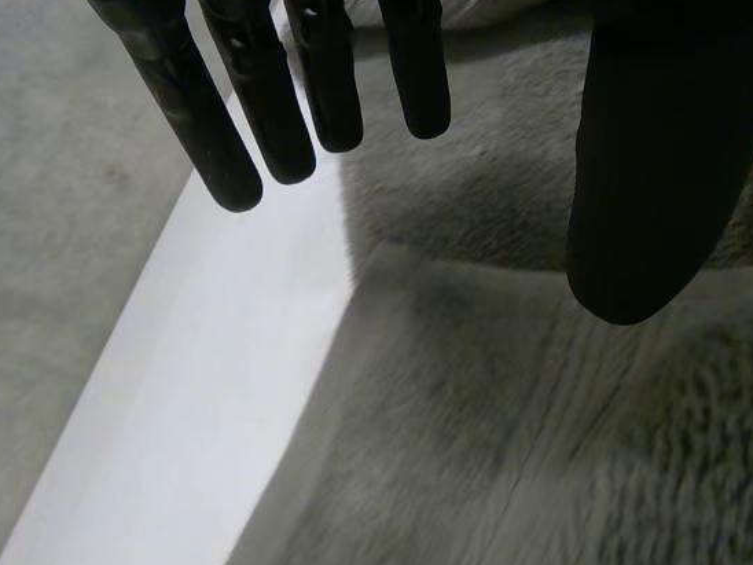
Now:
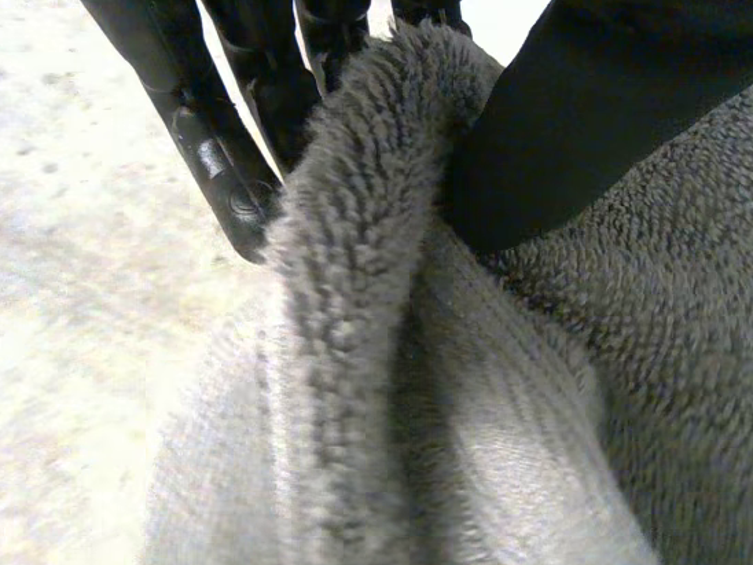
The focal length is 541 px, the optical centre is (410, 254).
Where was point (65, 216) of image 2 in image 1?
out of view
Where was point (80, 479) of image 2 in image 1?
out of view
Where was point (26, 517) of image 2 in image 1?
out of view
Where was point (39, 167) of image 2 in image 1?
out of view
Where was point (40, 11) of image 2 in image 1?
out of view
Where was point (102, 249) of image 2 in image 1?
out of view
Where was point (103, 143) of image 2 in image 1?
out of view
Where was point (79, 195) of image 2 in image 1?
out of view
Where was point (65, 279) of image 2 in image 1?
out of view
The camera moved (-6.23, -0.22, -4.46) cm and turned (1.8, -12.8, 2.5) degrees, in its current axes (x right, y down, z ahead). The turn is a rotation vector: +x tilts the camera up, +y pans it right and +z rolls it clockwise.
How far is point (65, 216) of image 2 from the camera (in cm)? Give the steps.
In image 1: out of view, so can't triangulate
Estimated depth ≈ 57.6 cm
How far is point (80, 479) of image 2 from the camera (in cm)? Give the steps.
In image 1: out of view, so can't triangulate
Estimated depth ≈ 52.8 cm
